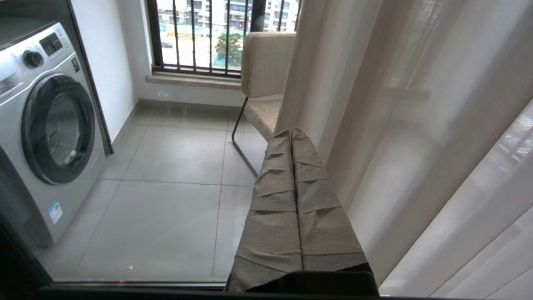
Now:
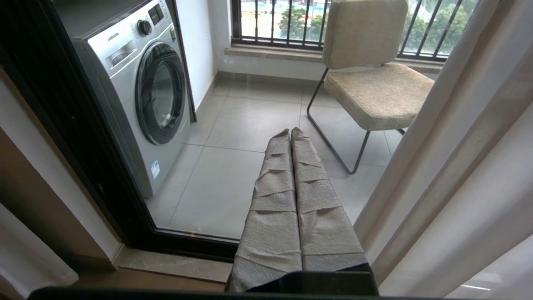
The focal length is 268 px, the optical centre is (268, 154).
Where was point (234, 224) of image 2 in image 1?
[152, 264]
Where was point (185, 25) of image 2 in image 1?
[92, 53]
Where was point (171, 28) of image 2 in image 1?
[74, 58]
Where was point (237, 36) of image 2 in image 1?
[158, 63]
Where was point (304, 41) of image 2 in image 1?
[226, 69]
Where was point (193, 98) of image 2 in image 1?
[107, 129]
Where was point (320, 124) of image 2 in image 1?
[245, 150]
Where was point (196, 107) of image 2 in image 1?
[113, 138]
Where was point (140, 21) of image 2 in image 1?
[27, 52]
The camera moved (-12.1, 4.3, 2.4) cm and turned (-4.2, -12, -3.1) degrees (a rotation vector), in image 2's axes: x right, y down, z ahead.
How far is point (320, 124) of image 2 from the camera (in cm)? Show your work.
In image 1: (245, 150)
Lens distortion: small
With the camera's turn undone = (245, 150) rotated by (4.2, 12, 3.1) degrees = (302, 130)
Parallax in x = 302 - 320 = -18 px
Pixels from centre = 302 - 268 = 34 px
Depth = (focal length * move right - pixels from centre * move ahead) / parallax = (268 * (-12.1) - 34 * 2.4) / (-18) = (-3242.8 - 81.6) / (-18) = -3324.4 / (-18) = 184.7 cm
